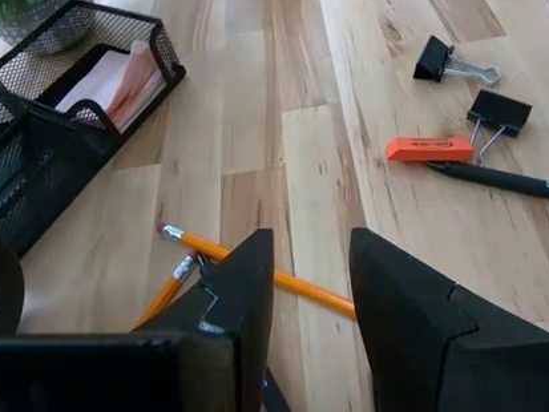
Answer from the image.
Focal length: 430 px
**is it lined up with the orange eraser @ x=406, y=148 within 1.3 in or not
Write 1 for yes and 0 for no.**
0

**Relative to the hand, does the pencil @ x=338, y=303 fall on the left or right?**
right

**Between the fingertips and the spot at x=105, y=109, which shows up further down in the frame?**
the fingertips

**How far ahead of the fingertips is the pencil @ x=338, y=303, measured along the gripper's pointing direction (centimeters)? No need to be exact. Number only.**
9

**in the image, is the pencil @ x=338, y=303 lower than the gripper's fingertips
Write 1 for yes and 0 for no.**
1

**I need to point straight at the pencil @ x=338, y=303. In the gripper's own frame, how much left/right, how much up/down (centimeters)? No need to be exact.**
2 to the right, then 8 down

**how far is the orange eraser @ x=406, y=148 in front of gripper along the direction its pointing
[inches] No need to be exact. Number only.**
6

